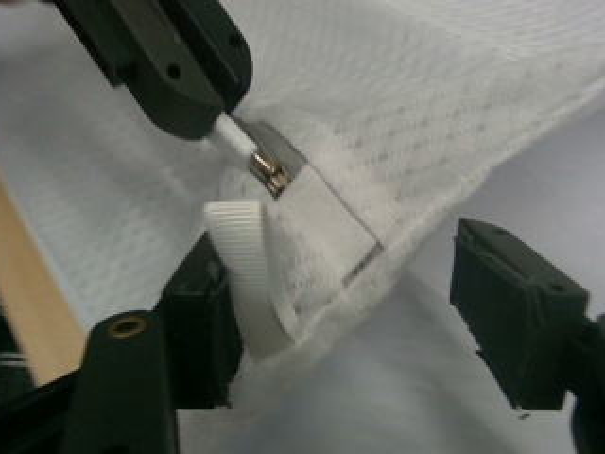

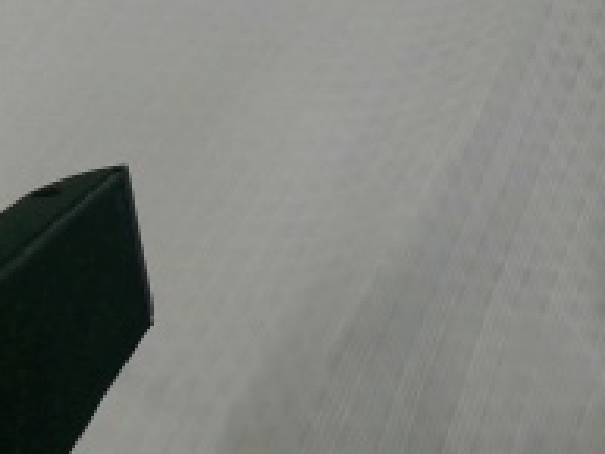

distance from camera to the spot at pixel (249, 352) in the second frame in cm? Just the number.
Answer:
16.0
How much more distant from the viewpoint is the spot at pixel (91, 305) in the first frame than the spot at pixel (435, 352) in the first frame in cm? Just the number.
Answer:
3.5
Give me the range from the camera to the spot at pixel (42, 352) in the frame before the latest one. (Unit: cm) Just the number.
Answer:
16.9
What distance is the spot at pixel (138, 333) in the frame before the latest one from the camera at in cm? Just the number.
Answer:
6.5
